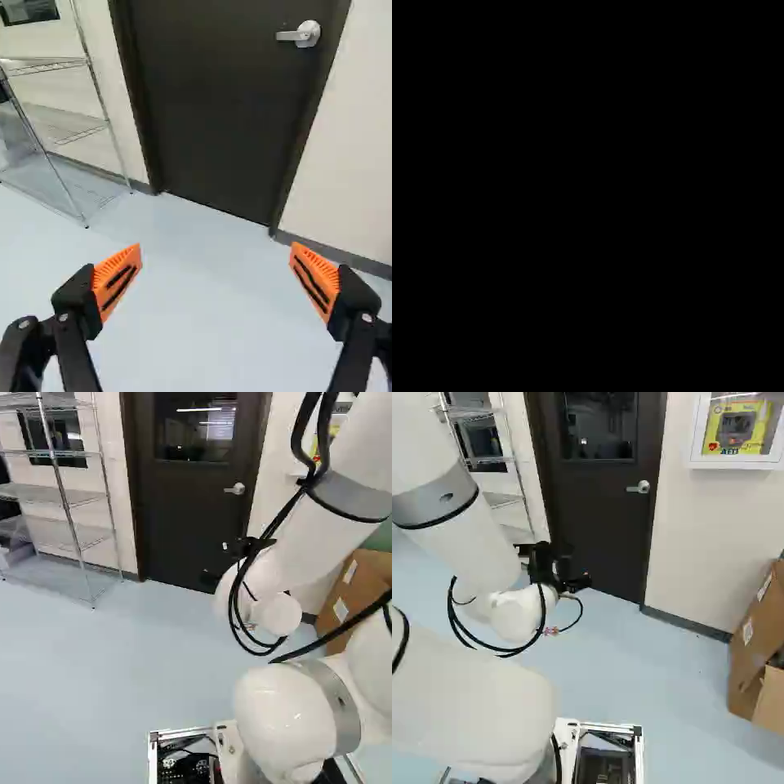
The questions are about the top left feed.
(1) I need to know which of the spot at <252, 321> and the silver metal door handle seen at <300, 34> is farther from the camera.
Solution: the spot at <252, 321>
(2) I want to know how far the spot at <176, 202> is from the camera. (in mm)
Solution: 1480 millimeters
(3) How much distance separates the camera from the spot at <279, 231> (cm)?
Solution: 112.8 centimeters
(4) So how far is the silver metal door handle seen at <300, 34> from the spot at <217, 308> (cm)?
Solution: 112.7 centimeters
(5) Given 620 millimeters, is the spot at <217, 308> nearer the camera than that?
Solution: nope
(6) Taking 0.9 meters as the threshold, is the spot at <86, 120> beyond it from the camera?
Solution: yep
